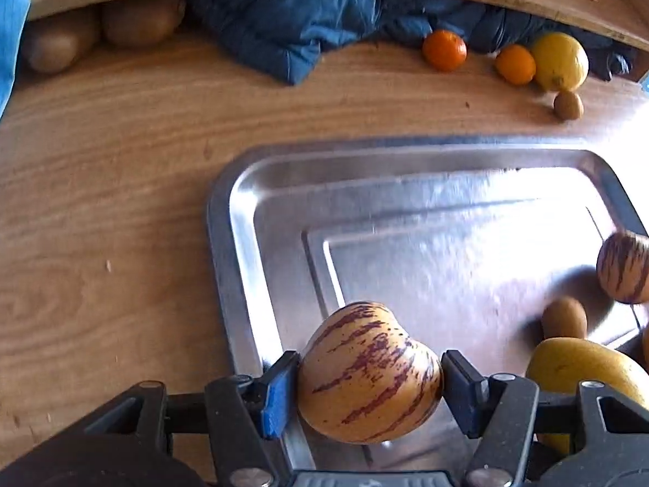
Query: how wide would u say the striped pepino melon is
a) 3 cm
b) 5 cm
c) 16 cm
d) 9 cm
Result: b
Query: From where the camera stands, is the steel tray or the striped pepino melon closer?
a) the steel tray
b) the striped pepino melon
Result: b
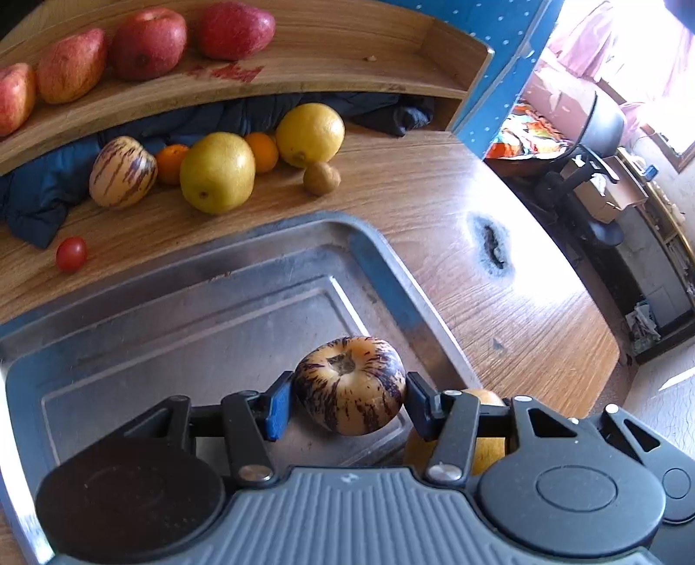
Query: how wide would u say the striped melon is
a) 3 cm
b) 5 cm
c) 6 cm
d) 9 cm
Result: b
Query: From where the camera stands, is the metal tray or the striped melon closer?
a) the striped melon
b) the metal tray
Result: a
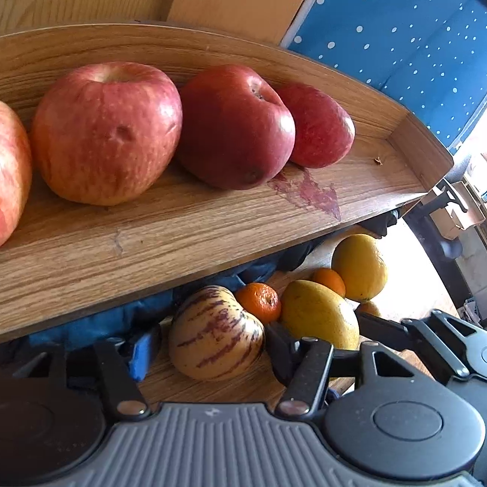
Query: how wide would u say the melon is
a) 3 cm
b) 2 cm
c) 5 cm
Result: c
